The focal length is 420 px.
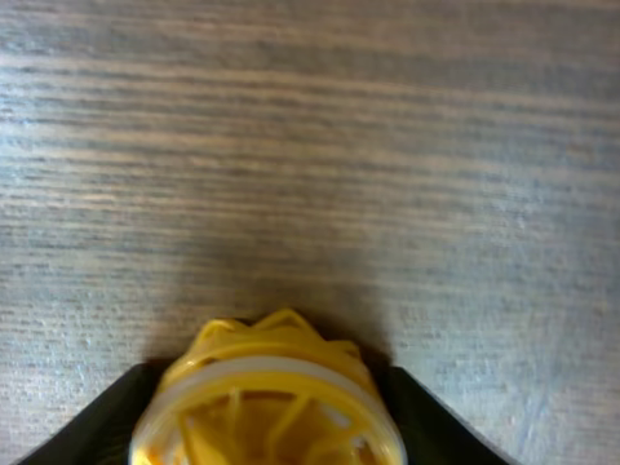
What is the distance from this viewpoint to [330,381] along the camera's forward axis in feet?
0.249

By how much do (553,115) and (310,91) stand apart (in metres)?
0.049

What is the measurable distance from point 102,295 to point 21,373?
0.098 feet

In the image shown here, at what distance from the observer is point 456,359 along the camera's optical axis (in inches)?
4.00

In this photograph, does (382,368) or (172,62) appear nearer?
(172,62)

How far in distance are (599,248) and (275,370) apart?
75 mm

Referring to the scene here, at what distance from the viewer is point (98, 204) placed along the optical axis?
0.083m

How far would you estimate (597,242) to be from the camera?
96 mm

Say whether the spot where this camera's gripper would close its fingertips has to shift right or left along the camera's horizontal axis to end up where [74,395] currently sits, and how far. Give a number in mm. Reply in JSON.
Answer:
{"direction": "left", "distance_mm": 48}

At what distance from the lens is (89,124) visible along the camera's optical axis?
0.258 ft

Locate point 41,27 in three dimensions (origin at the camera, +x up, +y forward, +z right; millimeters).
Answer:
(38, 73, -50)

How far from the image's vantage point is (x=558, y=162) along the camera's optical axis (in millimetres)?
90

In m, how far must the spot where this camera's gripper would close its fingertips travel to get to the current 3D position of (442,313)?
0.042

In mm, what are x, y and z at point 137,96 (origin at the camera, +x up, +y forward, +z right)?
(26, 78, -33)

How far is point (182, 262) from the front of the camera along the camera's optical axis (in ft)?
0.291

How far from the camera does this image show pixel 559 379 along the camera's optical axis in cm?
10.6

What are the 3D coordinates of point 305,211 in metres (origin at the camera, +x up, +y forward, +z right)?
(0.004, 0.088, -0.001)

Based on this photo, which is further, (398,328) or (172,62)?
(398,328)

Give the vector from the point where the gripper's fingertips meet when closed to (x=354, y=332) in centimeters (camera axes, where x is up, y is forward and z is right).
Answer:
(1.2, 0.3, 1.9)

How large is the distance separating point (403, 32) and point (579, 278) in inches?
2.61

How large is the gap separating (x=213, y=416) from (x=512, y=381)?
0.239ft

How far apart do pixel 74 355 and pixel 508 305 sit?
3.95 inches

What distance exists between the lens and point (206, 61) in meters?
0.078
